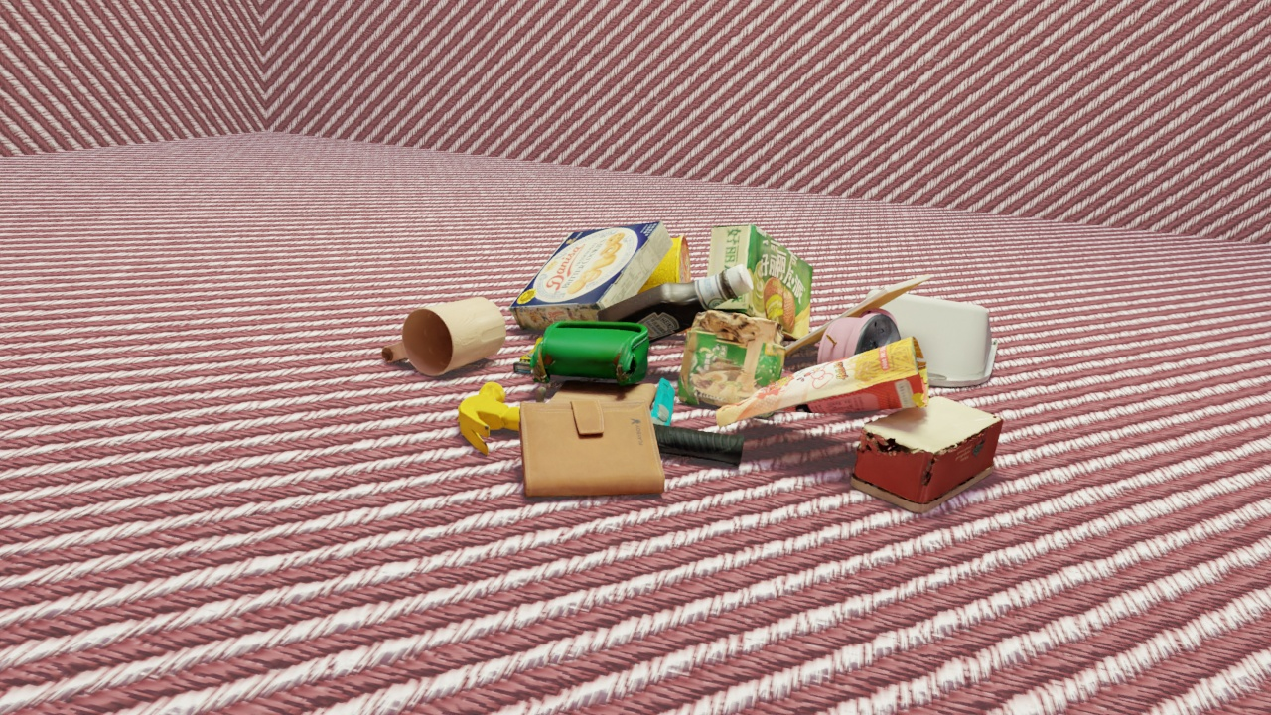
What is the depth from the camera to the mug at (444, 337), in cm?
114.0
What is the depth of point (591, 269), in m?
1.261
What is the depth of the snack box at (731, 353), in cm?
110.5
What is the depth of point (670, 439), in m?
0.927
